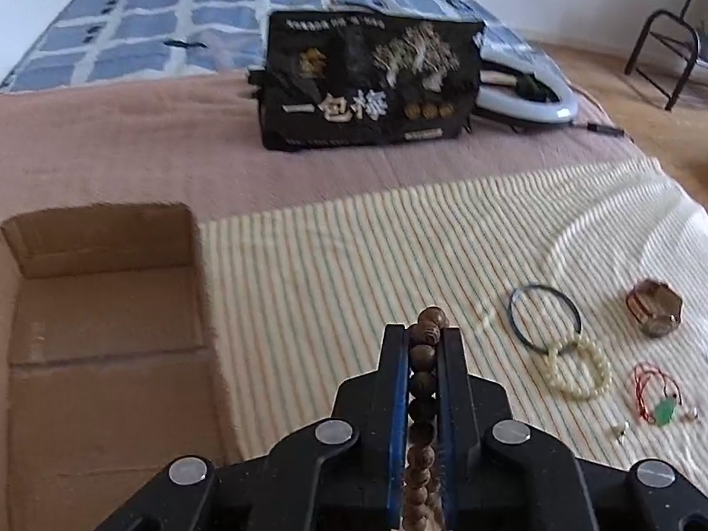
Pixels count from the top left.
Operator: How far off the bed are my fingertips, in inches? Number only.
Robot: 7
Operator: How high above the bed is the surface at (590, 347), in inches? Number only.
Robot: 0
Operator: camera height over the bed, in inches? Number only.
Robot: 11
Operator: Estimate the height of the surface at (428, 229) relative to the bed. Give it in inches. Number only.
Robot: 0
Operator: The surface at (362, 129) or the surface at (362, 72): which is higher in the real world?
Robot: surface at (362, 72)
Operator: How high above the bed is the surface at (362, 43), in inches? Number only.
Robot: 4
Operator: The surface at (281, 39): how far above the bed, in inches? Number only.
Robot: 5
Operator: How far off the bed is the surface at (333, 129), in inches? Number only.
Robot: 1
